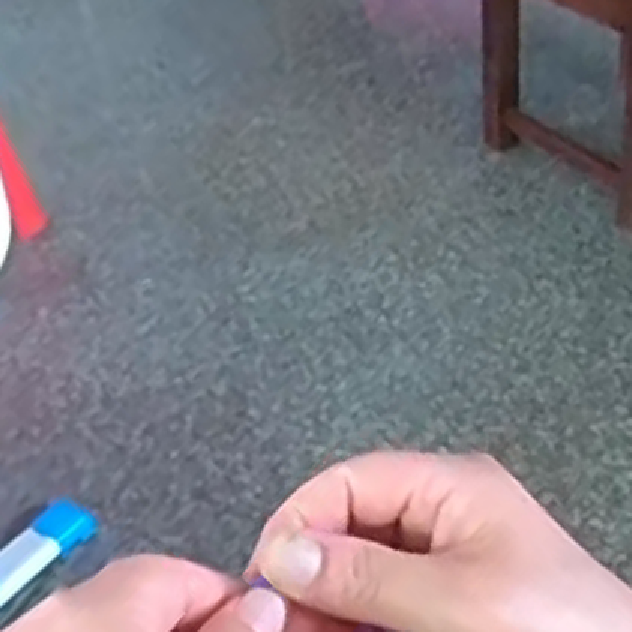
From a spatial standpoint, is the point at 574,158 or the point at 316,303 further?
the point at 574,158

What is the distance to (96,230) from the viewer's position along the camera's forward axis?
188.0cm

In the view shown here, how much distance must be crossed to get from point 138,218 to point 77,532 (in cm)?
68.2

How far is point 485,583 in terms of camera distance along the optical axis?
1.050 ft

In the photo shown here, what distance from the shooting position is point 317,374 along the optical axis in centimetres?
157.2

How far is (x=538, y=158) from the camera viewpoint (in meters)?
1.911

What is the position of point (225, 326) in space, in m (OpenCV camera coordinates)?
(-0.134, 0.014, 1.659)

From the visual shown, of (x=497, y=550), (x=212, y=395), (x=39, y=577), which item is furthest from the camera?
(x=212, y=395)

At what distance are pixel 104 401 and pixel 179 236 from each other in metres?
0.391

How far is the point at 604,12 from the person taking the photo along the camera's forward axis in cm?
159.0

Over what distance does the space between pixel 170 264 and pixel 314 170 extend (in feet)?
1.127

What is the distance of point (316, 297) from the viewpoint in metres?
1.685

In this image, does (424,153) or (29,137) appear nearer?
(424,153)

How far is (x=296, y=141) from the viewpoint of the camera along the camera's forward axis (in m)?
2.031

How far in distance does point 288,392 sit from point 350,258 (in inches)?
11.86

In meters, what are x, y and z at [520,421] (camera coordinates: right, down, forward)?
(0.279, 0.144, 1.458)

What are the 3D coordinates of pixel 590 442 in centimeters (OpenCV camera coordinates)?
(36.5, 16.8, 141.0)

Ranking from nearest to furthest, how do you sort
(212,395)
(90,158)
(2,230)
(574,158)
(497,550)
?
1. (497,550)
2. (2,230)
3. (212,395)
4. (574,158)
5. (90,158)

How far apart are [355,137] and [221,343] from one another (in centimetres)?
57.7

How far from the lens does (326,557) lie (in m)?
0.327

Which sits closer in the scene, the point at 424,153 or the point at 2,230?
the point at 2,230

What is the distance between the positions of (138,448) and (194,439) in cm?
7.3

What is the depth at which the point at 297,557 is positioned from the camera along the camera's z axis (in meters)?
0.327
